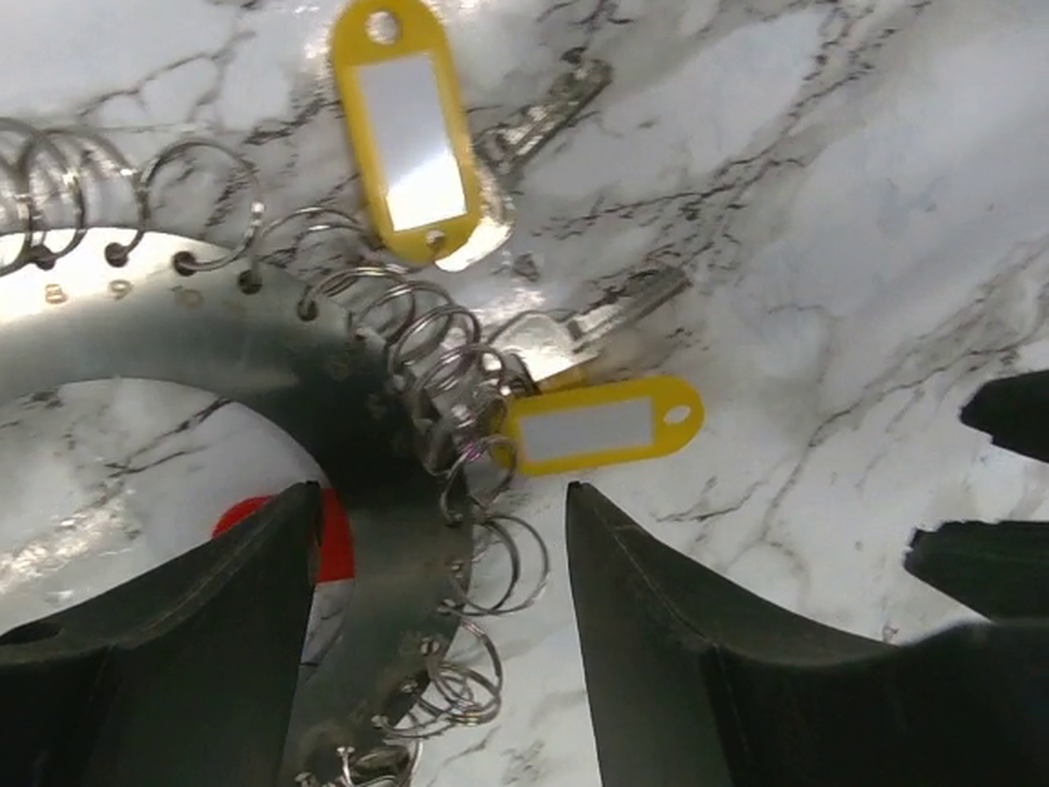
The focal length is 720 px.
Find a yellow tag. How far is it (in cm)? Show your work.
Location: (390, 50)
Opposite edges: (352, 139), (462, 112)
Size in the image = sqrt((462 - 352)**2 + (139 - 112)**2) = 113 px
Real size ~ 2.1 cm
Depth = focal length * real size / size in the image = 720 * 2.1 / 113 = 13.4 cm
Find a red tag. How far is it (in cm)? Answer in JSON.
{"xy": [339, 538], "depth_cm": 15.7}
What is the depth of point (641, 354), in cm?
17.0
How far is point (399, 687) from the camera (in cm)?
17.3
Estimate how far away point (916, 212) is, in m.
0.182
